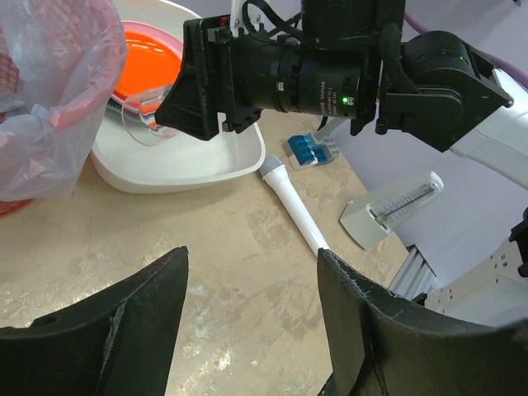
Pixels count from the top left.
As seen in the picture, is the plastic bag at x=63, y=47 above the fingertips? yes
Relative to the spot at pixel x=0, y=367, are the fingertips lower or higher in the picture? higher
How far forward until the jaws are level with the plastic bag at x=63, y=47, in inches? around 8.9in
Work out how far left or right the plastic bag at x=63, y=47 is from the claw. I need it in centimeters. 18.3cm to the left
